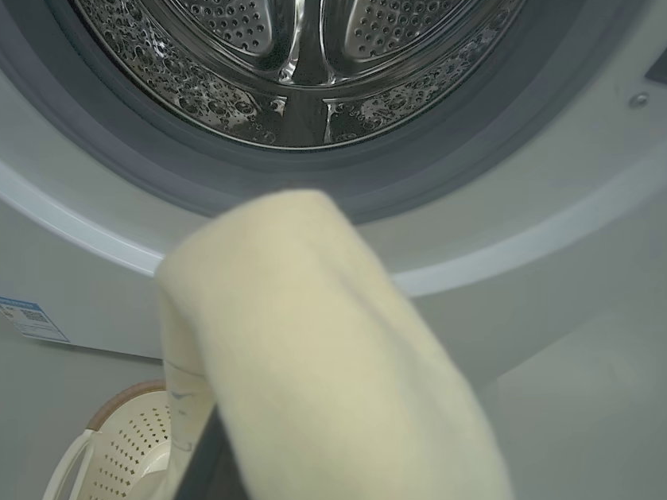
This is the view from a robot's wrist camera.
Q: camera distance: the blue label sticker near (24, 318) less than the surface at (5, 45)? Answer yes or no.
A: No
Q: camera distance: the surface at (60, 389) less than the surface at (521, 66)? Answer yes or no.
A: No
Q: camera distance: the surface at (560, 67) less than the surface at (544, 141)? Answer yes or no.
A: Yes
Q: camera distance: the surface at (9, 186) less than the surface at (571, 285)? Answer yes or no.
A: Yes
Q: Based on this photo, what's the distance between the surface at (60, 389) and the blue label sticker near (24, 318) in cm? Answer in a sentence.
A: In the real scene, the surface at (60, 389) and the blue label sticker near (24, 318) are separated by 10.6 centimetres, point to point.
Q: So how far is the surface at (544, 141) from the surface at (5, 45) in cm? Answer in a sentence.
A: Measured in 3D, the distance from the surface at (544, 141) to the surface at (5, 45) is 30.2 centimetres.
